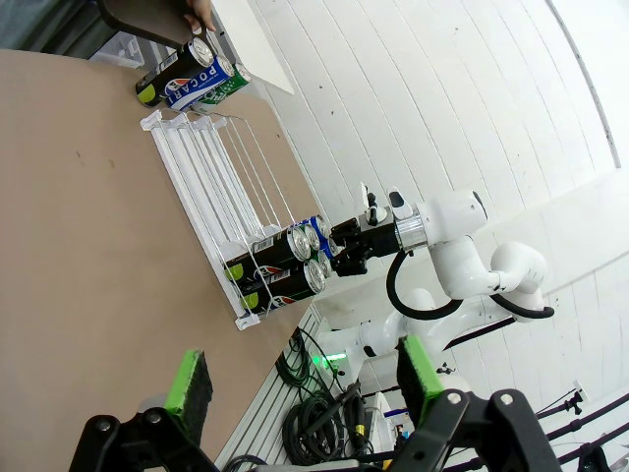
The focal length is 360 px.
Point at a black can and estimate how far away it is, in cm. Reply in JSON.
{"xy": [278, 253], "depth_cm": 52.6}
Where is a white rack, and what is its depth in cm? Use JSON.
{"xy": [219, 208], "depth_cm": 62.4}
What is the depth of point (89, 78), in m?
0.416
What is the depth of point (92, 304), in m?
0.330
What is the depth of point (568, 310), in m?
2.092
